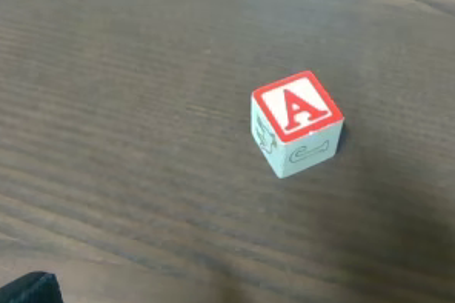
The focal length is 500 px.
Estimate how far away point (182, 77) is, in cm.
25.3
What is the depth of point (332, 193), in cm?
22.2
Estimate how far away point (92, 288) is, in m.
0.19
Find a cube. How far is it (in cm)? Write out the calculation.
Location: (295, 116)
Opposite edges: (275, 81), (317, 164)
Apparent size = √((317 − 275)² + (164 − 81)²) = 93 px
Real size ≈ 4.1 cm
Depth = focal length × real size ÷ apparent size = 500 × 4.1 ÷ 93 = 22.0 cm
